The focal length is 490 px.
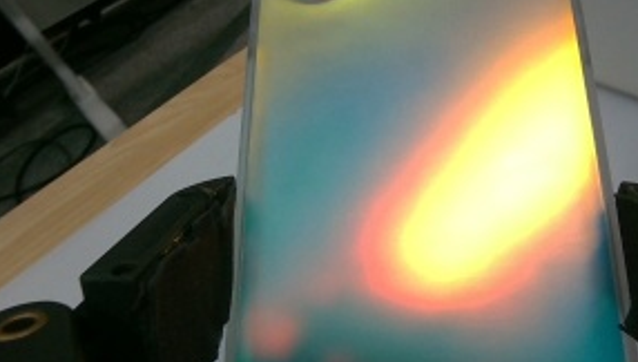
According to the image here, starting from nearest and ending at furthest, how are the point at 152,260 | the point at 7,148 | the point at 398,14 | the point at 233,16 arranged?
the point at 152,260, the point at 398,14, the point at 7,148, the point at 233,16

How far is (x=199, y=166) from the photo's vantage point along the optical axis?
1.177 ft

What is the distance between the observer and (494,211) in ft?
0.259

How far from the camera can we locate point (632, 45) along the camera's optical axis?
261 mm

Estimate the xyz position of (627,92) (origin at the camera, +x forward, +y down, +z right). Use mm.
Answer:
(285, -56, 195)

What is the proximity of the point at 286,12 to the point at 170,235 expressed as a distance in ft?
0.154

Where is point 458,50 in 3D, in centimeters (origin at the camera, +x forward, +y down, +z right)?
(8.8, -2.4, 2.6)

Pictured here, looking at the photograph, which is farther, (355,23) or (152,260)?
(355,23)

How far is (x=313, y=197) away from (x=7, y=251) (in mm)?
380

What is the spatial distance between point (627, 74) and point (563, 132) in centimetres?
25.0

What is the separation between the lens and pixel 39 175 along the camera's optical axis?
4.936 feet

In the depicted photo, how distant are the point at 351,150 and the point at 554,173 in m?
0.035

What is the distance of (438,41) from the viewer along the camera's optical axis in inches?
3.50

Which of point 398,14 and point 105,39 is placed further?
point 105,39

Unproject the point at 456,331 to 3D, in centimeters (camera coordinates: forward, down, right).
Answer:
(7.5, 2.4, 2.2)

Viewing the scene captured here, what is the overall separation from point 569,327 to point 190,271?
0.061m

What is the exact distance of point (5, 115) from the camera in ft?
4.935

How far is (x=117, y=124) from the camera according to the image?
4.970 feet

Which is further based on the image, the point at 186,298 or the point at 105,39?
the point at 105,39

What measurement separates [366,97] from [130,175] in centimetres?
35.5

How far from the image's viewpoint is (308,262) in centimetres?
8.0

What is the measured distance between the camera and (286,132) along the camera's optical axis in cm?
8.7

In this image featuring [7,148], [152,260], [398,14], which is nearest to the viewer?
[152,260]
